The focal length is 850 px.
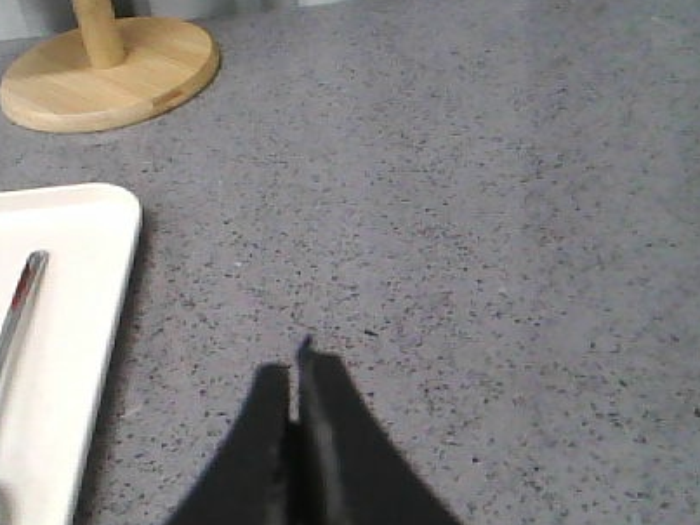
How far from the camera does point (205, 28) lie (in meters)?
0.62

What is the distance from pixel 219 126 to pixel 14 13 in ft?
0.78

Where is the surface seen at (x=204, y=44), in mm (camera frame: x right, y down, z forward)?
(-100, -149, 571)

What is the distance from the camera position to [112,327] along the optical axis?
36.5 cm

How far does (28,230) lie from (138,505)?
0.19 m

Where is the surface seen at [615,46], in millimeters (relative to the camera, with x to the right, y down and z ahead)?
(167, -136, 545)

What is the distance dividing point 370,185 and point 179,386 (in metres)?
0.16

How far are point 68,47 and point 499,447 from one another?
425 mm

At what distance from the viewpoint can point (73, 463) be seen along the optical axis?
0.31 m

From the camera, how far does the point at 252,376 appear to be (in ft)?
1.17

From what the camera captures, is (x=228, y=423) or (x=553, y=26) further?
(x=553, y=26)

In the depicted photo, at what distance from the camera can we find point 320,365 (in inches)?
4.32

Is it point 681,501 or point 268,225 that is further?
point 268,225

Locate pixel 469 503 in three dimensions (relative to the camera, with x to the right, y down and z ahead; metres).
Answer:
(0.040, 0.081, 0.305)

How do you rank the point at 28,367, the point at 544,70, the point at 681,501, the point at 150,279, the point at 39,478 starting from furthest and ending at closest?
the point at 544,70 → the point at 150,279 → the point at 28,367 → the point at 39,478 → the point at 681,501

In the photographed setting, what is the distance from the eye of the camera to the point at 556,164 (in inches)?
17.85

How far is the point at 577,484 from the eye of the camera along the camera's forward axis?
309 millimetres

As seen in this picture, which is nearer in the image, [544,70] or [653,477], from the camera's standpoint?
[653,477]

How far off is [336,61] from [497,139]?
0.463ft

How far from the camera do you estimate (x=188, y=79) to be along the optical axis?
53.8 cm

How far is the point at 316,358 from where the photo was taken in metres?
0.11

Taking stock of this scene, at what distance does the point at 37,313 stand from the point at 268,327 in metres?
0.11

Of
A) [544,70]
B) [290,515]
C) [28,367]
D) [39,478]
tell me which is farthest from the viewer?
[544,70]
